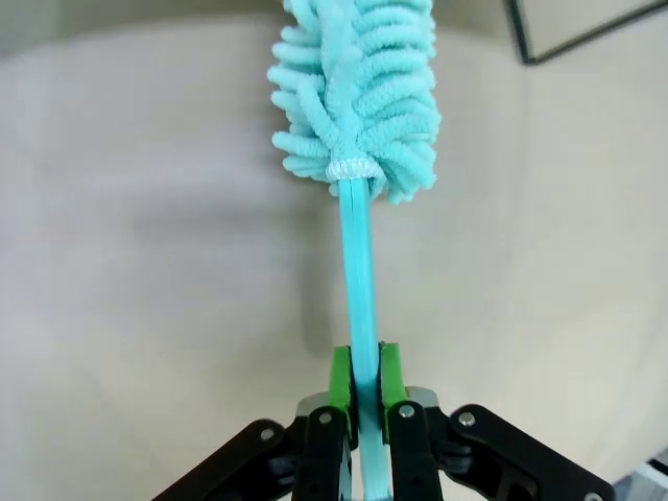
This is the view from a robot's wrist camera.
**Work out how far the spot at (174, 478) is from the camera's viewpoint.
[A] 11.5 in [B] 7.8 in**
B

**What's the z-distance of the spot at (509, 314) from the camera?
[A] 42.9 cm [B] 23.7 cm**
B

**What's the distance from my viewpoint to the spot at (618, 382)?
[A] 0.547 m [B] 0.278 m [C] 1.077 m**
B

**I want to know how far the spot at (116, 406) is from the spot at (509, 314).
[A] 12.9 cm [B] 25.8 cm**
B

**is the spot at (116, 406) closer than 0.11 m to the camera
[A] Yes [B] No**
B

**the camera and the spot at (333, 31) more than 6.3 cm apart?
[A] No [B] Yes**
B

